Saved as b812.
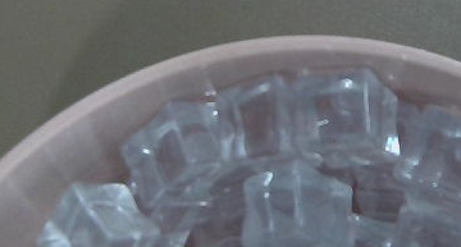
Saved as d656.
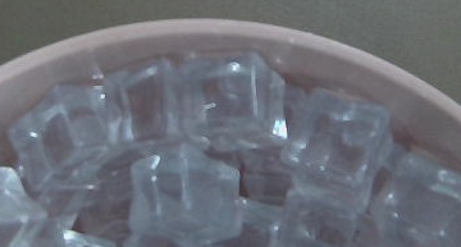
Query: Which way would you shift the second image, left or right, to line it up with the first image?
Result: right
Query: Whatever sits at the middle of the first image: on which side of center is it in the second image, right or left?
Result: left
